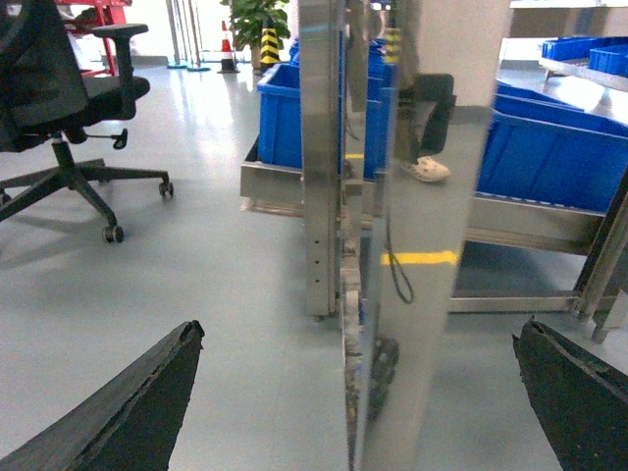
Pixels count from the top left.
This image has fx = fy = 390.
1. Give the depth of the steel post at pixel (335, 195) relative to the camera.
0.766 metres or so.
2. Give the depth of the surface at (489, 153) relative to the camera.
0.834 metres or so.
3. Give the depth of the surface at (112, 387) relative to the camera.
0.077 metres or so.
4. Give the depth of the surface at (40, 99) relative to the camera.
1.091 metres or so.
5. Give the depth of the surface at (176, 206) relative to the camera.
1.496 metres or so.
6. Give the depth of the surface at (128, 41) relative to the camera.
1.236 metres or so.
